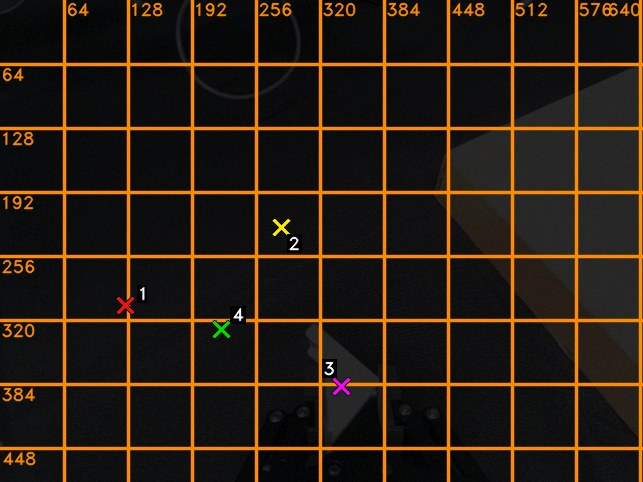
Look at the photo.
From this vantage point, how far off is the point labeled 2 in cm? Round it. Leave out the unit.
25

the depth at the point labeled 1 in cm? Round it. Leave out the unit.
23

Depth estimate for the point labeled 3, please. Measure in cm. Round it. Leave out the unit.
15

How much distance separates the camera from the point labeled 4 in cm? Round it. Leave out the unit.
22

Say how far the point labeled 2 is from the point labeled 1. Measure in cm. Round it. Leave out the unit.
10

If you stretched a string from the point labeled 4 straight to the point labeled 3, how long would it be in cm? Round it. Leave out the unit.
9

